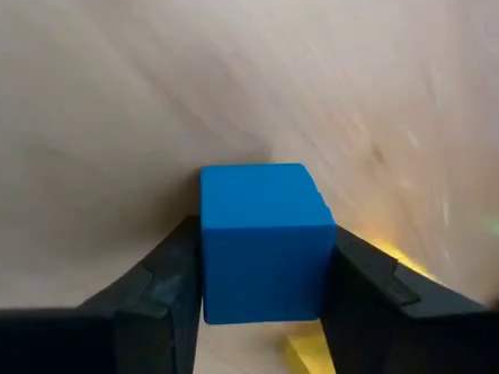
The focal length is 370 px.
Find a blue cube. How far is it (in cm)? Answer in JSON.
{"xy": [264, 239], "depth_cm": 8.0}
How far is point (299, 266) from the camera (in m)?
0.084
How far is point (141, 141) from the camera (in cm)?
9.2
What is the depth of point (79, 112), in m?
0.083
